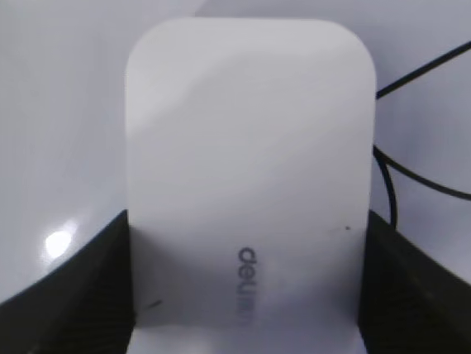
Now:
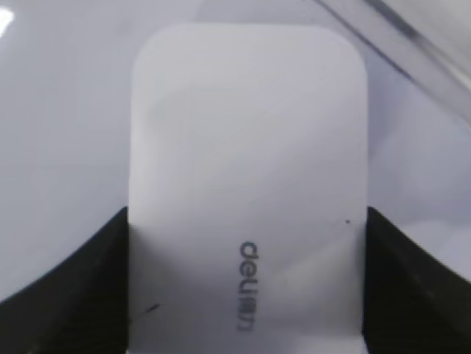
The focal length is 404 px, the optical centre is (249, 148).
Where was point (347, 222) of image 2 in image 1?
moved
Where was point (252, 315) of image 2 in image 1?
moved
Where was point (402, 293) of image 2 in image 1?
on the gripper
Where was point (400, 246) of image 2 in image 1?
on the gripper
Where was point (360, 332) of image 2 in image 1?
moved
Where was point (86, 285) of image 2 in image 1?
on the gripper
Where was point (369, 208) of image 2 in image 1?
on the gripper
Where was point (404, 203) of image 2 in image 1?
out of view
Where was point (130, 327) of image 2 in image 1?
on the gripper
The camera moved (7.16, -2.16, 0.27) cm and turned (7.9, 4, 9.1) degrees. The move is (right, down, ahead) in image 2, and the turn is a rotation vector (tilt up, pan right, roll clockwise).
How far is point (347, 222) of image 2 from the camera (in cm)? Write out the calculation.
Same point in image 1: it moved, so can't triangulate
Depth by eye ≈ 10.6 cm
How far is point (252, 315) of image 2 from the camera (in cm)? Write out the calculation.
Same point in image 1: it moved, so can't triangulate
Depth by eye ≈ 10.7 cm
